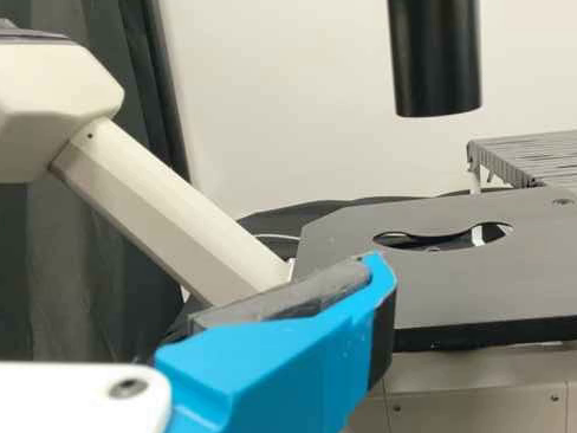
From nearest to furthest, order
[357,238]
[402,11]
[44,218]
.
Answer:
[402,11], [357,238], [44,218]

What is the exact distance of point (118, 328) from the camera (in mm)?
1147

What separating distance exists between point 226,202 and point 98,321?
1.215 feet

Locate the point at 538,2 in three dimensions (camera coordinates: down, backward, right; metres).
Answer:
(-0.415, -0.972, 0.484)

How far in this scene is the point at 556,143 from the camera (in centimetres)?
64.5

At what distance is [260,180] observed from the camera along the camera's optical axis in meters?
1.195

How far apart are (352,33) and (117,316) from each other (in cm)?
77.9

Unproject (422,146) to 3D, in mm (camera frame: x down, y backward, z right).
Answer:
(-152, -1091, 288)

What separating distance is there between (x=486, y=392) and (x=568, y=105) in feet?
3.216

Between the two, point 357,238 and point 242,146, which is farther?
point 242,146

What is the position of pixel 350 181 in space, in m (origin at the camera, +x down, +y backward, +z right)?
(-0.078, -1.142, 0.139)

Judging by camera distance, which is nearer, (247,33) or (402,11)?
(402,11)

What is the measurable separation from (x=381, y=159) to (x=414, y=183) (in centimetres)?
9.1

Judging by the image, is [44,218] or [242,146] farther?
[242,146]

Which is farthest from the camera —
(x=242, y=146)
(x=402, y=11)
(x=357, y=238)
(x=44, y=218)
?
(x=242, y=146)

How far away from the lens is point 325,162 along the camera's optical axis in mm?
1139

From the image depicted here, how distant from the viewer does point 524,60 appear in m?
1.005

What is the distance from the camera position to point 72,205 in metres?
1.018

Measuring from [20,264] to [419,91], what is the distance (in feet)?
2.824

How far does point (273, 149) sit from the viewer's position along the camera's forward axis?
3.802ft

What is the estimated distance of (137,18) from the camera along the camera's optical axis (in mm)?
1108

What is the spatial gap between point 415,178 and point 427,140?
0.086m

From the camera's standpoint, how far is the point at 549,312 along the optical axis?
21.8 cm
